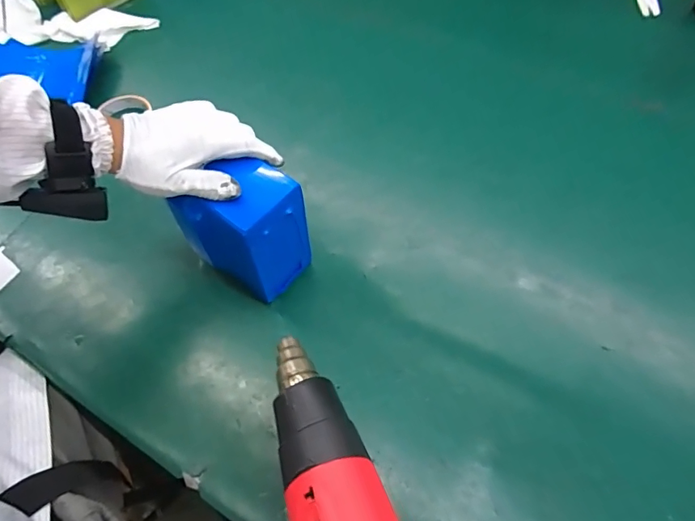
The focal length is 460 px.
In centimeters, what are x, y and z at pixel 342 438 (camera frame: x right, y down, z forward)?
(-0.4, 12.5, 32.5)

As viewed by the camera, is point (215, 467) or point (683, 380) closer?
point (215, 467)

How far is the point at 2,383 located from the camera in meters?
0.473

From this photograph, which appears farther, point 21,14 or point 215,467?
point 21,14

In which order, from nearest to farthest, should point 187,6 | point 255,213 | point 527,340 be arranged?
point 255,213 → point 527,340 → point 187,6

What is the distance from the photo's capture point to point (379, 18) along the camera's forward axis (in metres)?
0.738

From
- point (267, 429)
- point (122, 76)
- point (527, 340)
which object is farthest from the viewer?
point (122, 76)

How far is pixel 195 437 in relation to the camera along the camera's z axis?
1.415 ft

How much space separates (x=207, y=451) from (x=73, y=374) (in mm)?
174

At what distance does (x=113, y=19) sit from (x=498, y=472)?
85.9 cm

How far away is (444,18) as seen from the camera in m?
0.710

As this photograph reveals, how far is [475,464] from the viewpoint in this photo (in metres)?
0.425

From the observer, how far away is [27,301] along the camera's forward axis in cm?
50.5

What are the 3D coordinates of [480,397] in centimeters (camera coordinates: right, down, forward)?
(13.1, 13.6, 46.9)

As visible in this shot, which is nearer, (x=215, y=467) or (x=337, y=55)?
(x=215, y=467)

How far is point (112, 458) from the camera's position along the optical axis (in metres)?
0.500

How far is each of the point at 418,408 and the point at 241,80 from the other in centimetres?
54.4

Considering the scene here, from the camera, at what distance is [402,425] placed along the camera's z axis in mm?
439

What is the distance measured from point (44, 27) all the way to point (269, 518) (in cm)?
84.4

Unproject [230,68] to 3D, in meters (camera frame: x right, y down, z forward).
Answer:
(-0.188, -0.308, 0.728)

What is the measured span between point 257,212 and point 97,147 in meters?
0.140

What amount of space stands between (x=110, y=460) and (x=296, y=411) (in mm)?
293

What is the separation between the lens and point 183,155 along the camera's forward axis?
38.5cm
